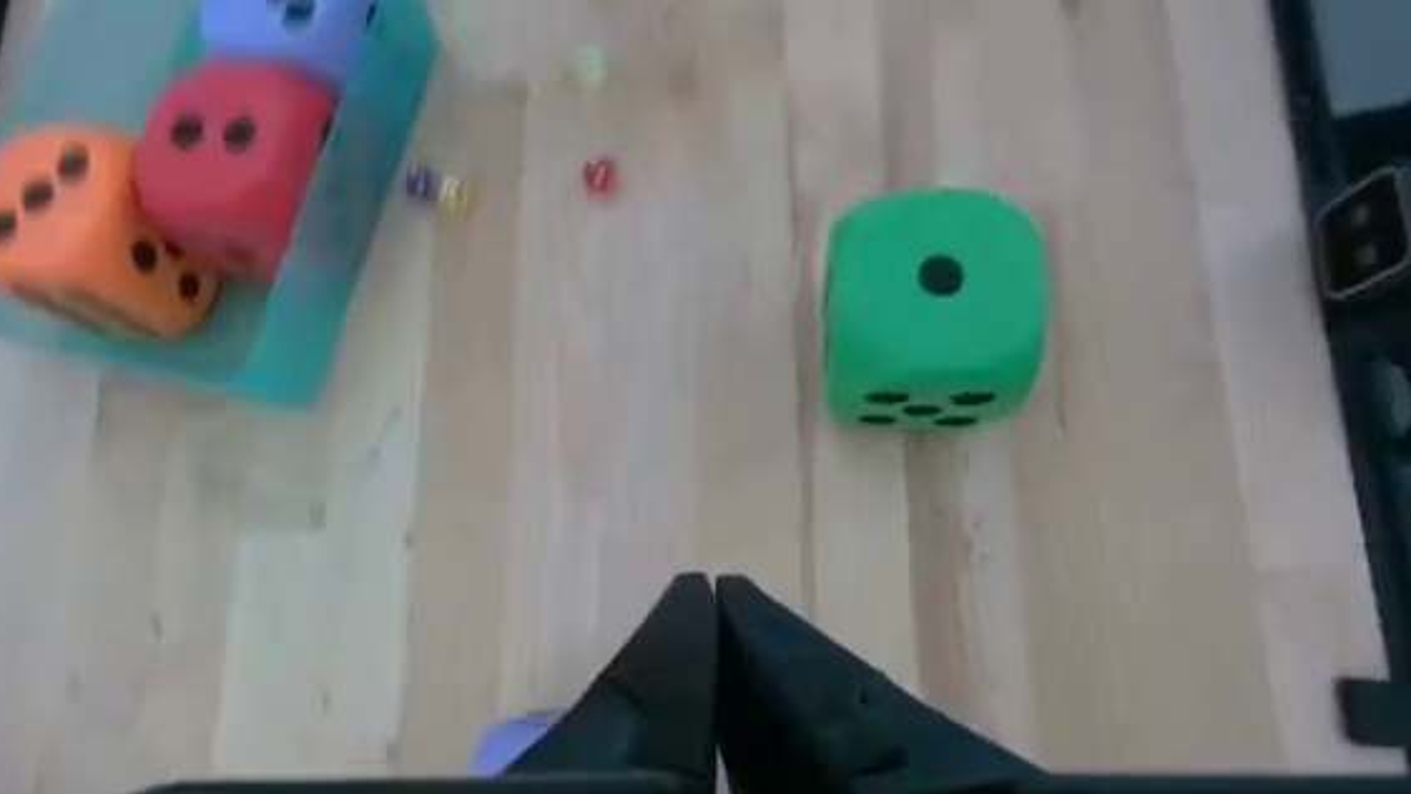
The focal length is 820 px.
[request] With x set to the green die at (937, 300)'s center column, would img[:, :x] contain the red die at (239, 121)'s center?
[reply] Yes
[request] Which one, the green die at (937, 300) or the red die at (239, 121), is not the rightmost of the two?
[reply] The red die
[request] If fog creeps into the image from the bottom edge, which of the green die at (937, 300) or the red die at (239, 121) is swallowed first?
[reply] The green die
[request] If the camera had to face away from the teal tray at (116, 46), which way would it rotate, left or right?
[reply] Right
